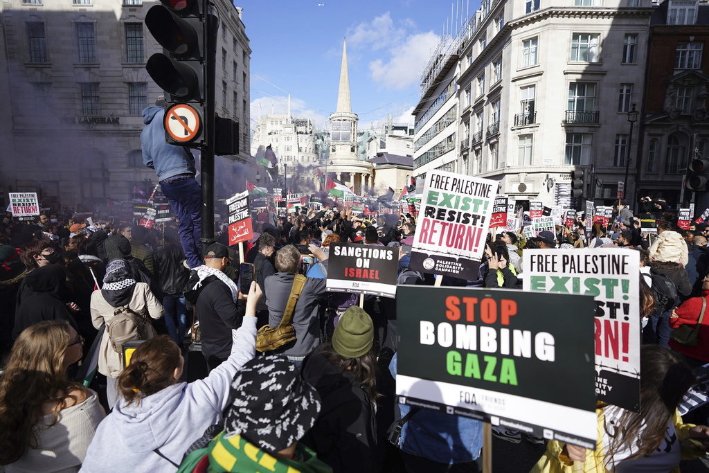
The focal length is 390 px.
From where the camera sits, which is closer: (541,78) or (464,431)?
(464,431)

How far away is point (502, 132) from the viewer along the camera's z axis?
31.7 metres

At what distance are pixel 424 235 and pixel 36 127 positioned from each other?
31557mm

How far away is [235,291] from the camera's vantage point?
4.08 meters

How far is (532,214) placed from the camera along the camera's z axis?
14125 mm

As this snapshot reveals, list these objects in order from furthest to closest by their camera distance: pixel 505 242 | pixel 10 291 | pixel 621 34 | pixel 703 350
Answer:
pixel 621 34
pixel 505 242
pixel 10 291
pixel 703 350

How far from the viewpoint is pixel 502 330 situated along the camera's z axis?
182 cm

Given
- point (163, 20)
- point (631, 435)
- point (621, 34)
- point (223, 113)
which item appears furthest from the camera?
point (223, 113)

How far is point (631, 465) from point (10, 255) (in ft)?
23.9

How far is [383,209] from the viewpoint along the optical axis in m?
25.2

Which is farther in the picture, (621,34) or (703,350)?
(621,34)

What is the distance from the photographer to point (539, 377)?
1729 mm

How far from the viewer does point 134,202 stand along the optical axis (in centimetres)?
2048

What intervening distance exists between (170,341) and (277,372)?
3.28 ft

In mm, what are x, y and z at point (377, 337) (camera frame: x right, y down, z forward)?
(323, 1452, 5637)

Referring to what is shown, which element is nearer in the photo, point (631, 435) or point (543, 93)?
point (631, 435)

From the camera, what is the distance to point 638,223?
14.6 metres

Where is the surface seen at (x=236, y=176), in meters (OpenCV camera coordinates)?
(-10.46, -5.34, 34.75)

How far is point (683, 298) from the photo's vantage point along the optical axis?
6.23 meters

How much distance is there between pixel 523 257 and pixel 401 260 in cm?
330

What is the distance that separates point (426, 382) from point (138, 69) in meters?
34.2

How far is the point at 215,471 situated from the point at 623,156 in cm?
3538

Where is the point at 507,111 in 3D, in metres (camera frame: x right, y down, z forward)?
(12.07, -9.86, 30.88)
